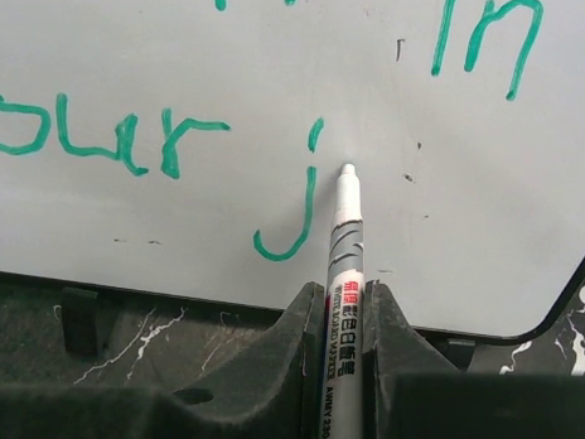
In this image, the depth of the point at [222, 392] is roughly 7.8 cm.
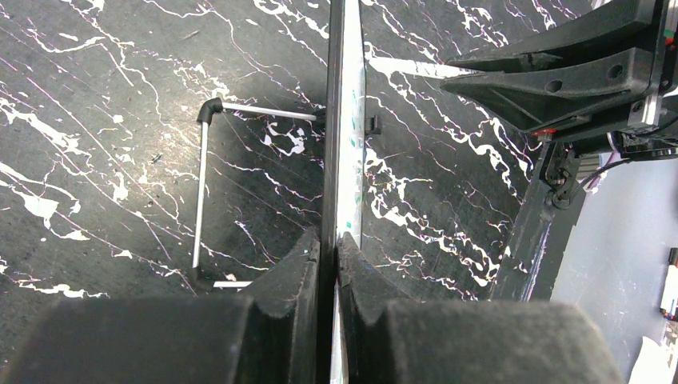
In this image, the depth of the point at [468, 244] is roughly 42.8 cm.
